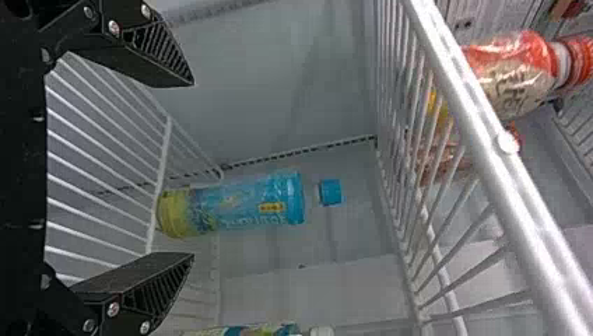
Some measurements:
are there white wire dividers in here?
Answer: yes, there are white wire dividers on both sides.
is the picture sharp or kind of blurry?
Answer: it's a bit soft and grainy, so small print is hard to read.
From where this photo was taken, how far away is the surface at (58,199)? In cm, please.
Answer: Somewhere near 59.1 cm.
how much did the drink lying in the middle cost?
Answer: can't tell from the photo
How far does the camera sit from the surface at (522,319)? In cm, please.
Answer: Roughly 38.6 cm.
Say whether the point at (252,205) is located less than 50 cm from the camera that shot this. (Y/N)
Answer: Y.
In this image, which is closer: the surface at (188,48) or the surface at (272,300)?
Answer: The surface at (188,48), I think.
